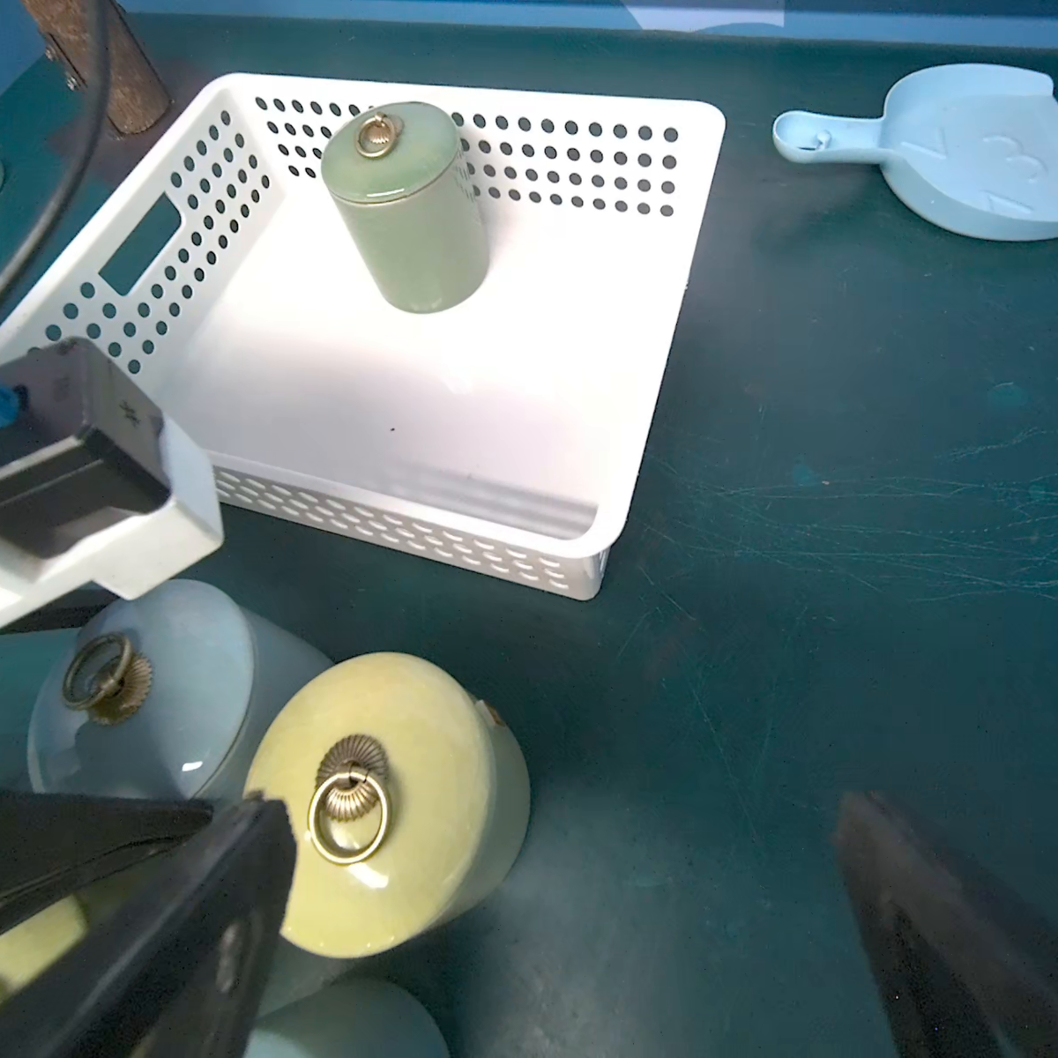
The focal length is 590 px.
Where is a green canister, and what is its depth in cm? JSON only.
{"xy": [398, 185], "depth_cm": 32.1}
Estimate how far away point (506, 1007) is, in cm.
23.0
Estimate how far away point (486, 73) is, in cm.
52.5
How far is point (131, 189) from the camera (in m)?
0.351
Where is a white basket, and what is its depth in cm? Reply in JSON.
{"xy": [450, 435], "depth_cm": 35.3}
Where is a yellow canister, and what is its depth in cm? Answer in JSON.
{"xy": [391, 762], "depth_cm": 18.6}
